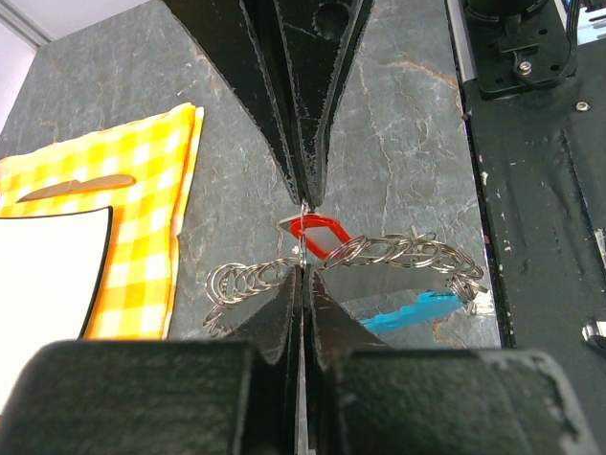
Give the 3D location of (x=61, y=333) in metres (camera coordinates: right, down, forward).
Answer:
(-0.237, 0.104, 0.368)

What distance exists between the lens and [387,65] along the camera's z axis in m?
0.367

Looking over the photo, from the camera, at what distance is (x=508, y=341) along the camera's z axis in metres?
0.240

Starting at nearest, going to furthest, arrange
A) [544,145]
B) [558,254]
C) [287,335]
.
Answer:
[287,335] → [558,254] → [544,145]

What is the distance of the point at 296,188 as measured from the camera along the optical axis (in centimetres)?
13.5

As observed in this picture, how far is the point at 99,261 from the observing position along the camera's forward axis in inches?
15.20

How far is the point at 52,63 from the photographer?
65.3cm

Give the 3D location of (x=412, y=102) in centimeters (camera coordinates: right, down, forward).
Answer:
(10.0, -11.4, 34.0)

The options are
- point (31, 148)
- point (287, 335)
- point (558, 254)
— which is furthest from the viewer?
point (31, 148)

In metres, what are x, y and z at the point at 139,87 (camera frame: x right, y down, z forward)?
(-0.226, -0.193, 0.519)

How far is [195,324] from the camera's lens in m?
0.335

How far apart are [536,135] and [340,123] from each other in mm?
166

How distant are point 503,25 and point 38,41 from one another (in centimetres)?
81.2

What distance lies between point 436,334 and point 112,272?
319mm

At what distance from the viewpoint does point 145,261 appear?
37.5 centimetres

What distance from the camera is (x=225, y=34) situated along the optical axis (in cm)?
8.5

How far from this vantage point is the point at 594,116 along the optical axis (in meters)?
0.269

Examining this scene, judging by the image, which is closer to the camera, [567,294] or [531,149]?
[567,294]

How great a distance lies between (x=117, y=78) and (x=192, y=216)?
1.019 feet

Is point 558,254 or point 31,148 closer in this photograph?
point 558,254

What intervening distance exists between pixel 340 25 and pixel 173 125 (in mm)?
397

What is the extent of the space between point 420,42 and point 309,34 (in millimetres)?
330

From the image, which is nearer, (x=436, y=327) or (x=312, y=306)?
(x=312, y=306)
